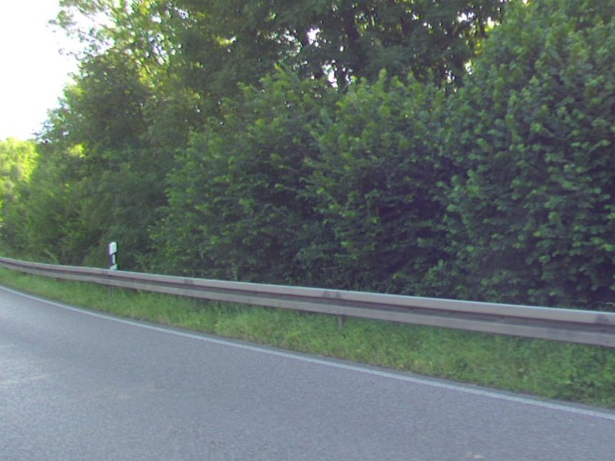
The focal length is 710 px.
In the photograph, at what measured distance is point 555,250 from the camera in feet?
26.9

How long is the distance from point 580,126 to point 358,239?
513cm

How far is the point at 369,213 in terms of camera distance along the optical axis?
1081 cm

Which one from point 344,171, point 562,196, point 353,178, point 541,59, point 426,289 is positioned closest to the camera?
point 562,196

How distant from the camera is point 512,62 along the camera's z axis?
915 cm

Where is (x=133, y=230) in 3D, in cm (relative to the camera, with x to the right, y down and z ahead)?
(-441, -1, 1944)

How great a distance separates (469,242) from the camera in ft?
33.0

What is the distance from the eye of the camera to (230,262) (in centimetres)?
1322

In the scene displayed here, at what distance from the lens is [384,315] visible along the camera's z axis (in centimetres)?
833

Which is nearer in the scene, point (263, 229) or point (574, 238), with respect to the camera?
point (574, 238)

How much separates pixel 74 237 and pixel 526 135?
18.6 metres

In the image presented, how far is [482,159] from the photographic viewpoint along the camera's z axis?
886cm

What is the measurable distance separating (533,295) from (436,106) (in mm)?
3651

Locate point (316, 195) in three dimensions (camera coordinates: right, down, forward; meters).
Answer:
(0.18, -0.59, 12.53)

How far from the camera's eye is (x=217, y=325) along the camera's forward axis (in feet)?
37.8

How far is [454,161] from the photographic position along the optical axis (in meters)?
10.3

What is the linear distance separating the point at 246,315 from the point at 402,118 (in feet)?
13.3

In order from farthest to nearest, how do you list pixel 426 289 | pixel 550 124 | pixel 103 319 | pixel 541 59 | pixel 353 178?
pixel 103 319
pixel 353 178
pixel 426 289
pixel 541 59
pixel 550 124

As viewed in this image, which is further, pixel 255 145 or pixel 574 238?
pixel 255 145

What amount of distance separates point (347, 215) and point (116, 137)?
1242cm

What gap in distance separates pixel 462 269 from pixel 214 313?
4.03 metres

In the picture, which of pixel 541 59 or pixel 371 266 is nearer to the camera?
pixel 541 59

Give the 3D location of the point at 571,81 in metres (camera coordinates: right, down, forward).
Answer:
(3.12, -1.72, 8.01)
